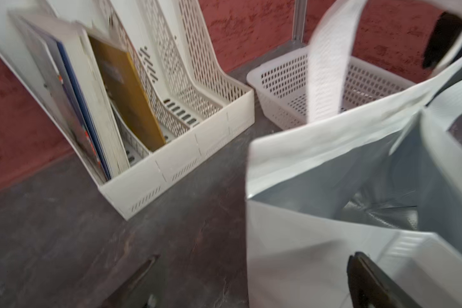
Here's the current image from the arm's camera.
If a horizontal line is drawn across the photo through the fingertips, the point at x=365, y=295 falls below it.
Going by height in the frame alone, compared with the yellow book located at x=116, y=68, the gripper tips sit lower.
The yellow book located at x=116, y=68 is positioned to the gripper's left.
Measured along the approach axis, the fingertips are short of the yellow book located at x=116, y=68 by 25.7 centimeters.
